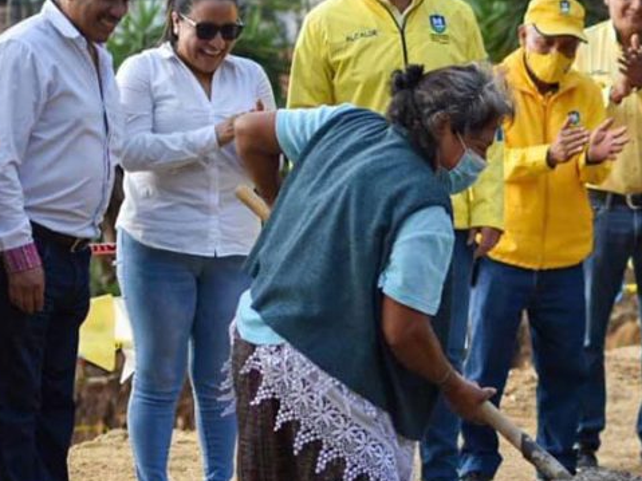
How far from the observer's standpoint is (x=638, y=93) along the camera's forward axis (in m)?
7.03

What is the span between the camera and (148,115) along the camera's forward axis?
600 cm

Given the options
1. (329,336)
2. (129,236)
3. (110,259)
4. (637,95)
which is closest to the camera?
(329,336)

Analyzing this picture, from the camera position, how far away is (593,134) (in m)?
6.48

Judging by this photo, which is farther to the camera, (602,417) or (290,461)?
(602,417)

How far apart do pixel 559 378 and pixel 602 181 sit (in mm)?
791

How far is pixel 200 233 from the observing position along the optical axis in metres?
5.94

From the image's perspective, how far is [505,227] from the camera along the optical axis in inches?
261

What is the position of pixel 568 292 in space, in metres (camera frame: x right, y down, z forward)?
(0.94, 0.20, 6.64)

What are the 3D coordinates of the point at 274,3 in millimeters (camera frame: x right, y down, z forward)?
(-630, -3186, 23553)

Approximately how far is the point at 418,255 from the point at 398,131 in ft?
1.29

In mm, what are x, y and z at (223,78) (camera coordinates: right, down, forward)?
(-342, -568, 6145)

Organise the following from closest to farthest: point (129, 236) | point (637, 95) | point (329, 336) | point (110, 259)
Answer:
point (329, 336) < point (129, 236) < point (637, 95) < point (110, 259)

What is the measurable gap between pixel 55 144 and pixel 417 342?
1.68 metres

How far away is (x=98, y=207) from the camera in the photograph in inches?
220

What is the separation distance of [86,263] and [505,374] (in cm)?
188

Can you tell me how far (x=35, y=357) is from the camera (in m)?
5.48

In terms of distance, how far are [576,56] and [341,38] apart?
1520 mm

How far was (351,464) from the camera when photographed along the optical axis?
14.5 feet

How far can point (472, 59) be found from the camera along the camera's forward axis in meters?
6.26

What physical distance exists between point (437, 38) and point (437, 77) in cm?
179

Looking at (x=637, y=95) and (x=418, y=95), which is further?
(x=637, y=95)
